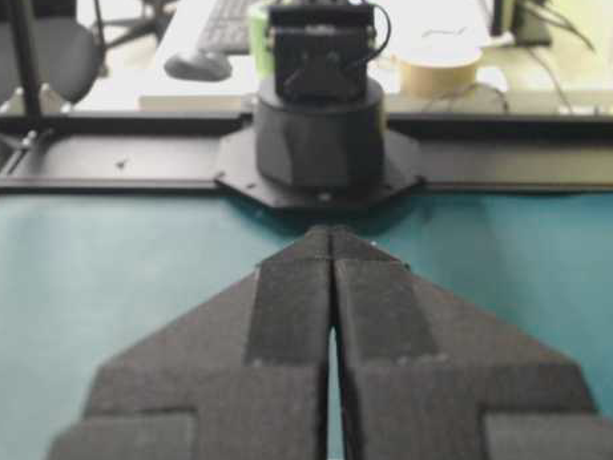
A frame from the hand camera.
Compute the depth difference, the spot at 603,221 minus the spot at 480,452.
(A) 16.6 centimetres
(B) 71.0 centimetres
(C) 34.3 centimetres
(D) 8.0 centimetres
B
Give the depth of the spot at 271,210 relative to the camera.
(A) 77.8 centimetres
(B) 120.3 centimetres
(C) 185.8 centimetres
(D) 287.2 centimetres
A
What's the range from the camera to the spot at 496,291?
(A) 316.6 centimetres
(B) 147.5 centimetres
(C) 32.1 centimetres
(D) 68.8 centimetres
D
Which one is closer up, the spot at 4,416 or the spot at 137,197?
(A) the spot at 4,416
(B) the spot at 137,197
A
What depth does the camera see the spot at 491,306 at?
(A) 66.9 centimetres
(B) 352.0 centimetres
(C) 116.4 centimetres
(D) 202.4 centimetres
A
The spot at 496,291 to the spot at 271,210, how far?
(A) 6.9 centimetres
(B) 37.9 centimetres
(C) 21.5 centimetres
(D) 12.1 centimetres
C
